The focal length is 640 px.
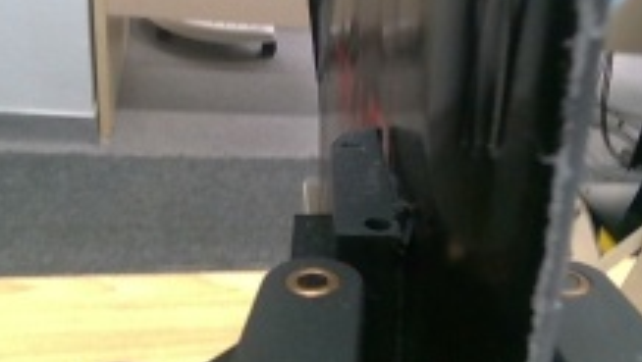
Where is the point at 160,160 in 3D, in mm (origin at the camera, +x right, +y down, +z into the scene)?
(-391, -52, 1558)

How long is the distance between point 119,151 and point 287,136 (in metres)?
0.435

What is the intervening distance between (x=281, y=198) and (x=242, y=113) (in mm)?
378

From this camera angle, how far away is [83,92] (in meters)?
1.501

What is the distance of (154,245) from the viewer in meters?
1.328

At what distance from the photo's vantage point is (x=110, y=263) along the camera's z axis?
4.171ft

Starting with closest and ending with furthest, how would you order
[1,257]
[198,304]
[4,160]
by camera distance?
[198,304] < [1,257] < [4,160]

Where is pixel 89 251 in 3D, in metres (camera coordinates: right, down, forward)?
(-0.461, 0.140, 1.287)

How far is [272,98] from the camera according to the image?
1.869 m

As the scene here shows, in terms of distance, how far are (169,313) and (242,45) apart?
5.502ft

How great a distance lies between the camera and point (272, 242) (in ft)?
4.555

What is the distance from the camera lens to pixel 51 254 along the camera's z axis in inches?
49.90

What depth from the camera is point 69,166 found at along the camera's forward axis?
4.874 ft

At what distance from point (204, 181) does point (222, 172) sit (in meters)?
0.056

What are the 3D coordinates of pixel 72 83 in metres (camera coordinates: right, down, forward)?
(-0.581, -0.228, 1.481)

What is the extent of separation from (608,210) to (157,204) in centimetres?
116.5

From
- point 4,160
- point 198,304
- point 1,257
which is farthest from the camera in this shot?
point 4,160

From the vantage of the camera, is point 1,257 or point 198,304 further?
point 1,257

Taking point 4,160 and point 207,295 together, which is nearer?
point 207,295

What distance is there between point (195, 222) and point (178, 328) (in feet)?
3.285

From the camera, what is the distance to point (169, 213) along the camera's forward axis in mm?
1410

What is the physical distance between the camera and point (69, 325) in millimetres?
404
